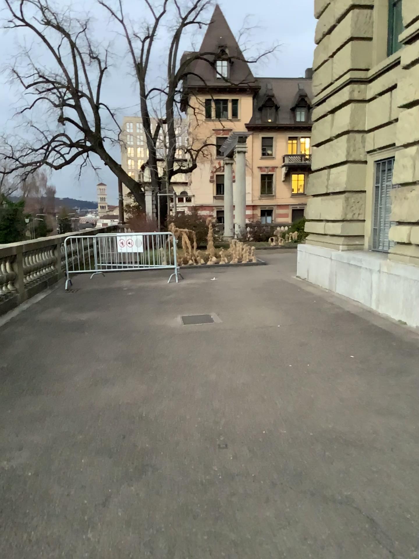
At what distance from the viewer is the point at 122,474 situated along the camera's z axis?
268 centimetres

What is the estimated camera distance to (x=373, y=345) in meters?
4.83

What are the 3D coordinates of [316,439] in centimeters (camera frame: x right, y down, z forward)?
(70, 107, 299)

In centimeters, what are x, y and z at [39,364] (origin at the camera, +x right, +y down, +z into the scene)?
(-172, 93, 470)

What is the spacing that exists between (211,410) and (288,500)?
1171mm

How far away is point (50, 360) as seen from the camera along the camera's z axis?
15.8 feet

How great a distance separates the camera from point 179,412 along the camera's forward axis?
11.3ft

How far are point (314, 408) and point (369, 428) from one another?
44 centimetres

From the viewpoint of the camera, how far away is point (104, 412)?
3.50 metres

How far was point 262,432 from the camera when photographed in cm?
310

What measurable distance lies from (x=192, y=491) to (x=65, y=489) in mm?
704

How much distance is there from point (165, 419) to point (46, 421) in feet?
2.91

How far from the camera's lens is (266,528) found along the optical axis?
7.14 feet

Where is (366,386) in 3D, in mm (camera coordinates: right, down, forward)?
(1297, 928, 3789)

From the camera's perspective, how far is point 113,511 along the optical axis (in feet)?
7.71

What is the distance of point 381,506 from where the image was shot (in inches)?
90.6
